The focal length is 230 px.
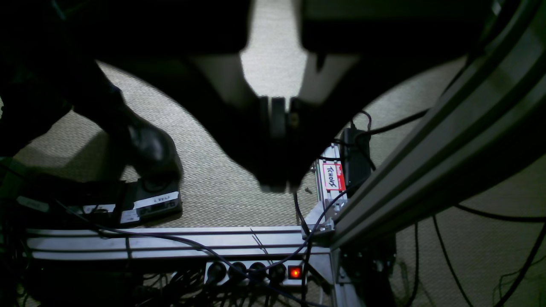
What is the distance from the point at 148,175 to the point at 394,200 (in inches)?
23.57

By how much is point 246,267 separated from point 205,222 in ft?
0.53

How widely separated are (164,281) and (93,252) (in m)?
0.17

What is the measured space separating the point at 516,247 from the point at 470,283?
219mm

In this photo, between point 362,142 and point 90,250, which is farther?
point 362,142

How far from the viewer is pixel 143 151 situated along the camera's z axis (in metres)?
0.62

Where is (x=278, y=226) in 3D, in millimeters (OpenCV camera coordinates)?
(14, 194, 609)

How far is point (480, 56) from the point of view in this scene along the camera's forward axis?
0.549 ft

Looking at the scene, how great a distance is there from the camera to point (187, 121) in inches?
30.13

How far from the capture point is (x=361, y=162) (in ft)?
2.13

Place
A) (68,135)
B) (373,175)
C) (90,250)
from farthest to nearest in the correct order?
(68,135), (90,250), (373,175)

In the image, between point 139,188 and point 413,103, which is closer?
point 139,188

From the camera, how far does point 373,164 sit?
646 millimetres

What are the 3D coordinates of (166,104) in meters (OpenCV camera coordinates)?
(-0.372, -0.173, 0.796)

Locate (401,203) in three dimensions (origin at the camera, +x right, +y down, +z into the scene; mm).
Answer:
(154, 60, 277)

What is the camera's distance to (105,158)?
2.185 feet

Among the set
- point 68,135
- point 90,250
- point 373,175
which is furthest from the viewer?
point 68,135

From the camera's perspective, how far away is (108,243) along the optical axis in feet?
1.68

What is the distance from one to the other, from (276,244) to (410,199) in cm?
35.6

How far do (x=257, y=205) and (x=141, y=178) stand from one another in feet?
1.06

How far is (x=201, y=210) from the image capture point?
61.0 cm

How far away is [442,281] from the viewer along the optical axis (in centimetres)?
59.7

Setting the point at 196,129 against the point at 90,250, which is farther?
the point at 196,129
